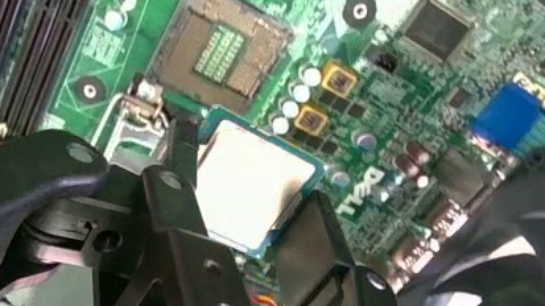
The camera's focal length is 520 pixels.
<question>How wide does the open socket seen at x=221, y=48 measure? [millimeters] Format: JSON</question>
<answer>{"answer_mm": 40}</answer>
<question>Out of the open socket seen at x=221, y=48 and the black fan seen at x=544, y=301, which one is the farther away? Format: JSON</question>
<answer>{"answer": "open socket"}</answer>
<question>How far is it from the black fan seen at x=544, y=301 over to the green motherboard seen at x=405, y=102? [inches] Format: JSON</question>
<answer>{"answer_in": 3.9}</answer>
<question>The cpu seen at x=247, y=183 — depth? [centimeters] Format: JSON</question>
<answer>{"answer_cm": 14.8}</answer>
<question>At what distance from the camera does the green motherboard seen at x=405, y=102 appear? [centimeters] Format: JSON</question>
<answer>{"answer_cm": 20.9}</answer>
